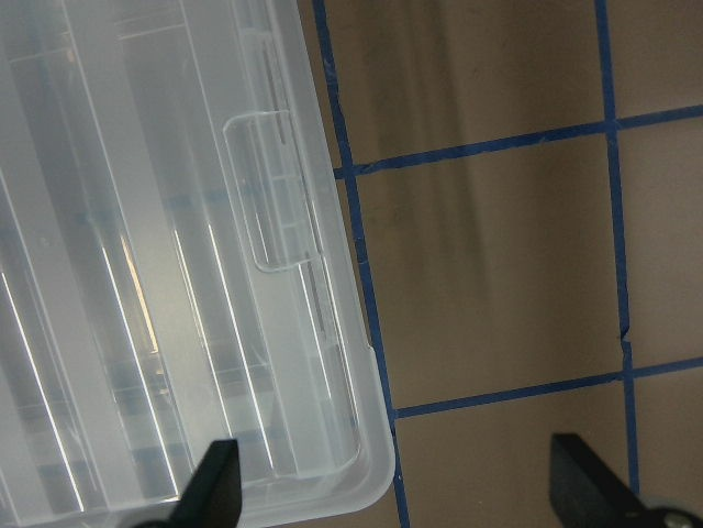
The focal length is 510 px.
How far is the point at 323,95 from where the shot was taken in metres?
0.443

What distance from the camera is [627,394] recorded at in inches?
19.80

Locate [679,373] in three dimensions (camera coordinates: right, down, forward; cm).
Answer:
(31.8, 11.2, 50.0)

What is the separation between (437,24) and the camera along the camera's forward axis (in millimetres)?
435

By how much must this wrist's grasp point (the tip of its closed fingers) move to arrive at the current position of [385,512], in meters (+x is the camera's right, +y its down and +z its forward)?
(0.017, 0.199, 0.363)

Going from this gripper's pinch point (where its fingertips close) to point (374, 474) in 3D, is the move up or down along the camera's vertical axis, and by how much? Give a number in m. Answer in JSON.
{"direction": "down", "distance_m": 0.071}

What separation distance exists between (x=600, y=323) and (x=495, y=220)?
14.6 cm

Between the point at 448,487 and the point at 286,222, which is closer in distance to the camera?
the point at 286,222

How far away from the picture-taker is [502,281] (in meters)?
0.478

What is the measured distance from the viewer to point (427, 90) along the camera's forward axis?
0.444 meters

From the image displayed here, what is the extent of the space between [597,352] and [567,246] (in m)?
0.111

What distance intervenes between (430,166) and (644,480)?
1.289 feet

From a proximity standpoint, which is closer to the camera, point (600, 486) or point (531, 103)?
point (600, 486)

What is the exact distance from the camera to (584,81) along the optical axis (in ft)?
1.463

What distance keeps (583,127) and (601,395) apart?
261mm

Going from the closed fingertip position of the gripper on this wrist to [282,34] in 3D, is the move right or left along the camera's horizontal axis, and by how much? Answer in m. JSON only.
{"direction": "left", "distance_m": 0.050}

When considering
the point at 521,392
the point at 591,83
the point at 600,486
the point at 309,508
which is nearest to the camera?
the point at 600,486

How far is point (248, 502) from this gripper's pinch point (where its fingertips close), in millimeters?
233

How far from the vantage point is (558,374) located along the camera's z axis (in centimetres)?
49.7

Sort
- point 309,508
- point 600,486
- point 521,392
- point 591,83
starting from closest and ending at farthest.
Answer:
point 600,486 < point 309,508 < point 591,83 < point 521,392

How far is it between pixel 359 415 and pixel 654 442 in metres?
0.376

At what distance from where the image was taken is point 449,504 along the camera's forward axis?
1.711 feet

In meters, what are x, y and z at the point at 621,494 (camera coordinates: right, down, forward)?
(0.059, 0.052, 0.112)

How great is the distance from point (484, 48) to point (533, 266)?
0.200 meters

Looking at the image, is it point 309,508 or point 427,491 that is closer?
point 309,508

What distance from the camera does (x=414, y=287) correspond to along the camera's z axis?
1.566 feet

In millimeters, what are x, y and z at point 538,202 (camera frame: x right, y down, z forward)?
(165, -53, 465)
